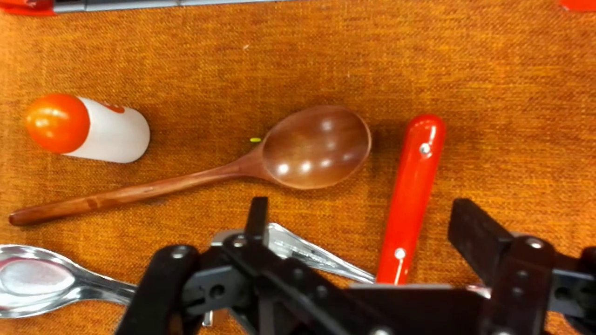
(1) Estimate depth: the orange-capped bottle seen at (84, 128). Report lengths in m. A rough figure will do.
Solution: 0.16 meters
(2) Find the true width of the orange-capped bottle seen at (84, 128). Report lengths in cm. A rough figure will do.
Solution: 3 centimeters
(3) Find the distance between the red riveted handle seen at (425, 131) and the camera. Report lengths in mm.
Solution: 151 millimeters
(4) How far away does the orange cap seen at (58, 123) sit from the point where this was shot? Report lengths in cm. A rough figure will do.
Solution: 15 centimeters
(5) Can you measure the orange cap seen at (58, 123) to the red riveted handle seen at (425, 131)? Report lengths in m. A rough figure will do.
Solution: 0.16 meters
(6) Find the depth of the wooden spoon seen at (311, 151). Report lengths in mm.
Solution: 166 millimeters
